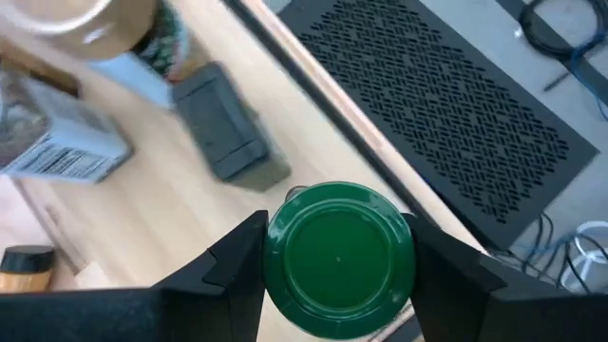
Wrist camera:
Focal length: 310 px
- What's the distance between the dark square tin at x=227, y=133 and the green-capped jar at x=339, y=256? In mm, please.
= 87
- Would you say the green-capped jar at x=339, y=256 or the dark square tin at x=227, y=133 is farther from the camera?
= dark square tin
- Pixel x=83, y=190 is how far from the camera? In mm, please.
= 235
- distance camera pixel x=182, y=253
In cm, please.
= 22
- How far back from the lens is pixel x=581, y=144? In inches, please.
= 20
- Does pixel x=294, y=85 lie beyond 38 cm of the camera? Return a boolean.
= False
